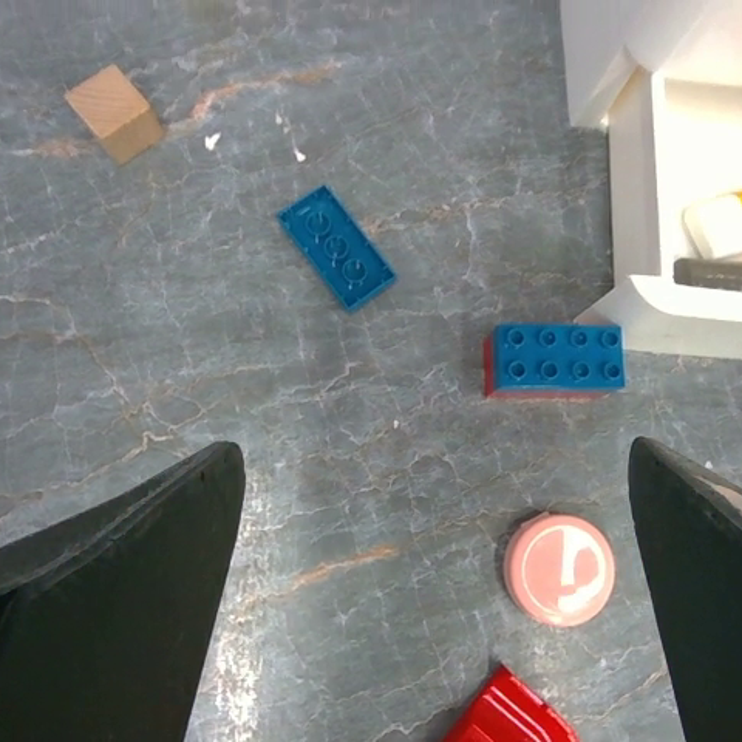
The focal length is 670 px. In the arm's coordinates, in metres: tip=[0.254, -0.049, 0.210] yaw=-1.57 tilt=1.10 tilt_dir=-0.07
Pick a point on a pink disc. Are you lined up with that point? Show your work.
Pink disc: at (560, 555)
Where the gripper would land if lowered straight down: (385, 493)
Gap right in the picture ≈ 0.087 m
Gap up in the picture ≈ -0.031 m
Picture right, in the arm's axes = (cos(yaw), sin(yaw)) = (cos(-1.57), sin(-1.57)) = (0.001, -1.000)
Picture up, in the arm's axes = (-sin(yaw), cos(yaw)) = (1.000, 0.001)
Move = gap right × picture right + gap up × picture up = 0.087 × (0.001, -1.000) + (-0.031) × (1.000, 0.001) = (-0.031, -0.087) m
New position = tip + move = (0.254, -0.049) + (-0.031, -0.087) = (0.223, -0.136) m
Length of the move = √((-0.031)² + (-0.087)²) = 0.092 m
Lined up (within 0.02 m)? 0.092 ≥ 0.02, so no
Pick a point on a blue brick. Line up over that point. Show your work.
Blue brick: at (337, 248)
Where the gripper would land if lowered straight down: (385, 493)
Gap right in the picture ≈ -0.027 m
Gap up in the picture ≈ 0.129 m
Picture right, in the arm's axes = (cos(yaw), sin(yaw)) = (cos(-1.57), sin(-1.57)) = (0.001, -1.000)
Picture up, in the arm's axes = (-sin(yaw), cos(yaw)) = (1.000, 0.001)
Move = gap right × picture right + gap up × picture up = -0.027 × (0.001, -1.000) + 0.129 × (1.000, 0.001) = (0.129, 0.027) m
New position = tip + move = (0.254, -0.049) + (0.129, 0.027) = (0.383, -0.022) m
Length of the move = √(0.129² + 0.027²) = 0.132 m
Already lined up (within 0.02 m)? 0.132 ≥ 0.02, so no
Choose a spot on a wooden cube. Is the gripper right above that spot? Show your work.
Wooden cube: at (119, 116)
Where the gripper would land if lowered straight down: (385, 493)
Gap right in the picture ≈ -0.135 m
Gap up in the picture ≈ 0.182 m
Picture right, in the arm's axes = (cos(yaw), sin(yaw)) = (cos(-1.57), sin(-1.57)) = (0.001, -1.000)
Picture up, in the arm's axes = (-sin(yaw), cos(yaw)) = (1.000, 0.001)
Move = gap right × picture right + gap up × picture up = -0.135 × (0.001, -1.000) + 0.182 × (1.000, 0.001) = (0.182, 0.135) m
New position = tip + move = (0.254, -0.049) + (0.182, 0.135) = (0.436, 0.086) m
Length of the move = √(0.182² + 0.135²) = 0.227 m
Lined up (within 0.02 m)? 0.227 ≥ 0.02, so no
